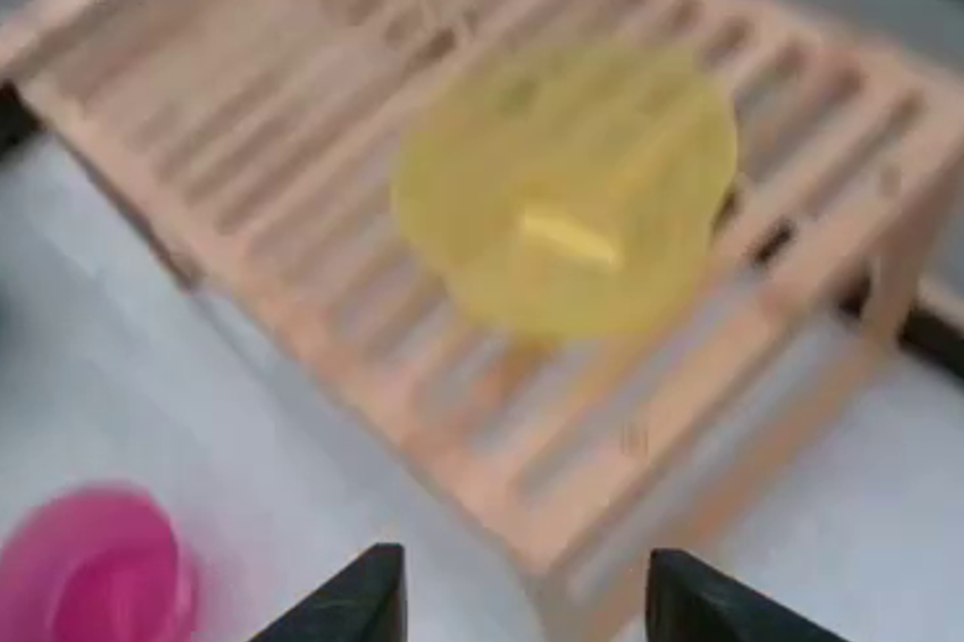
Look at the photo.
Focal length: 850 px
the yellow bowl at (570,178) side relative to gripper (left/right) ... Right.
